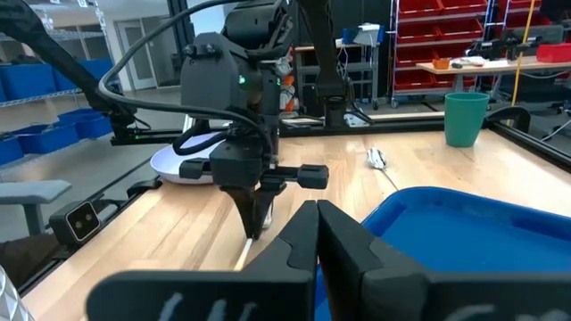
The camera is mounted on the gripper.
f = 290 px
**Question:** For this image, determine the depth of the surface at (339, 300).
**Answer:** 7.5 cm

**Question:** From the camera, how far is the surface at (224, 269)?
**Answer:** 31.0 cm

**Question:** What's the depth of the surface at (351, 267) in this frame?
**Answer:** 6.4 cm

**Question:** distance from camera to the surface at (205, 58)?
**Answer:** 24.4 cm

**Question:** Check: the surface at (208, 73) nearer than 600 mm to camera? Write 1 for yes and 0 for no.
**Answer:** 1

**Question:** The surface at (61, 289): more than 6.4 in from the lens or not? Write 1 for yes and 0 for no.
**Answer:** 1

